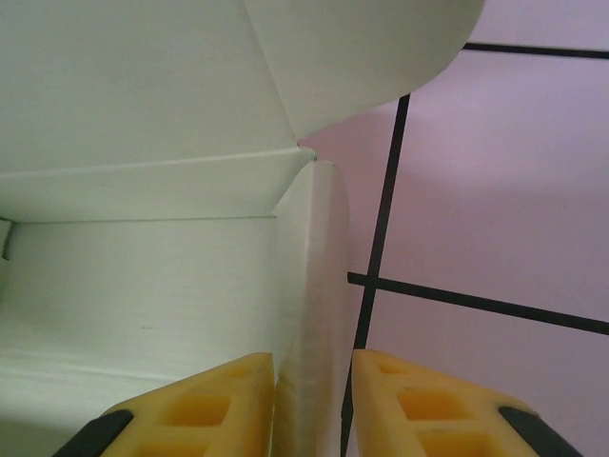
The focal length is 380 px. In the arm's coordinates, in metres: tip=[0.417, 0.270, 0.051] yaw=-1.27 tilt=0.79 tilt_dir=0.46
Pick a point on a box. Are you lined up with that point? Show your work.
Box: pixel (176, 247)
Spot straight below the gripper: (312, 371)
Error right in the image: about -0.059 m
Error up in the image: about 0.046 m
Image right, in the arm's axes = (cos(yaw), sin(yaw)) = (cos(-1.27), sin(-1.27)) = (0.296, -0.955)
Image up, in the arm's axes = (-sin(yaw), cos(yaw)) = (0.955, 0.296)
Move = error right * image right + error up * image up = -0.059 * (0.296, -0.955) + 0.046 * (0.955, 0.296) = (0.026, 0.070) m
Target = tip + move = (0.417, 0.270) + (0.026, 0.070) = (0.443, 0.340) m
Distance to move = sqrt(0.026^2 + 0.070^2) = 0.075 m
Lined up (within 0.02 m)? 0.075 >= 0.02, so no
